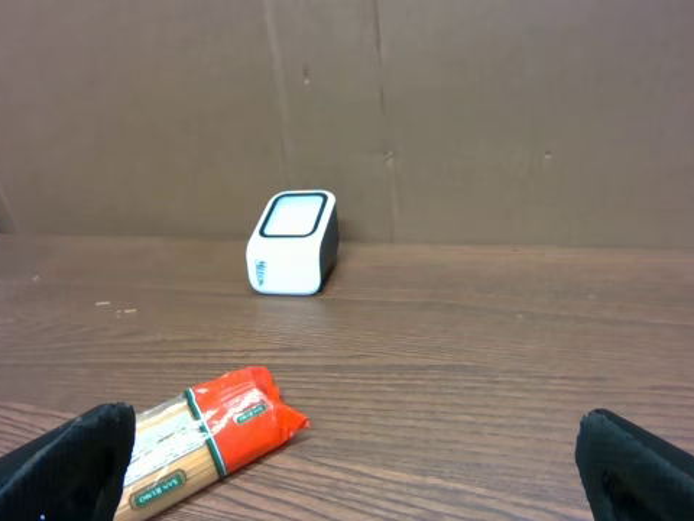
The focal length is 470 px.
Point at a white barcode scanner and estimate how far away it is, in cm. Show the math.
Location: (294, 240)
Edges: (249, 242), (339, 242)
Span in pixels = 339 - 249 = 90 px
True span: about 11.0 cm
Depth = focal length * true span / span in pixels = 470 * 11.0 / 90 = 57.4 cm
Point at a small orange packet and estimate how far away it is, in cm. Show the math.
Location: (226, 421)
Edges: (173, 400), (217, 480)
Span in pixels = sqrt((217 - 173)^2 + (480 - 400)^2) = 91 px
True span: about 6.5 cm
Depth = focal length * true span / span in pixels = 470 * 6.5 / 91 = 33.6 cm
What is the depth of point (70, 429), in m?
0.078
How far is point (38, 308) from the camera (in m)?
0.582
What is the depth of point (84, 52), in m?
0.700
